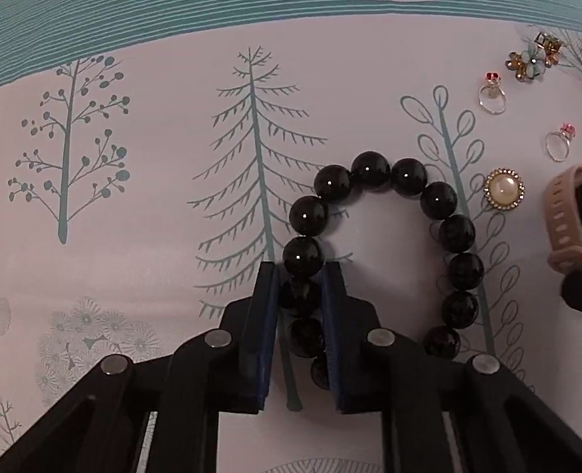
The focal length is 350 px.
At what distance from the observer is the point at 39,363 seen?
131 mm

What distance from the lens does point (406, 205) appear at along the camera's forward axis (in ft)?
0.45

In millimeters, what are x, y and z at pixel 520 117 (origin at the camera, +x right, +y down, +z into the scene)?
(119, -56, 141)

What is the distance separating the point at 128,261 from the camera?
0.452 feet

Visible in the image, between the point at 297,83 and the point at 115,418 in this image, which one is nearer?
the point at 115,418

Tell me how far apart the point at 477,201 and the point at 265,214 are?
0.09 m

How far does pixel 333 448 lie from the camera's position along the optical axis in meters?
0.12

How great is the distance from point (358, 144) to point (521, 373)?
5.20 inches

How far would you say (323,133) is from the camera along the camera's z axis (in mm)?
143

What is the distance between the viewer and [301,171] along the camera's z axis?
14.1 centimetres

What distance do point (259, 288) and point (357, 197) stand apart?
5.7cm

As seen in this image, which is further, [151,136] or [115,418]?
[151,136]

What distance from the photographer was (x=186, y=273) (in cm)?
13.6

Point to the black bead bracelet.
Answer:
(444, 211)

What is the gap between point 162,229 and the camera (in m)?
0.14

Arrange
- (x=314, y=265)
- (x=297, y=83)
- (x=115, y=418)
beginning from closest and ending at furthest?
1. (x=115, y=418)
2. (x=314, y=265)
3. (x=297, y=83)

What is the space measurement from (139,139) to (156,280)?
6.5 cm

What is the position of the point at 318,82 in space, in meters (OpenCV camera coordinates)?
(0.012, -0.070, 0.146)
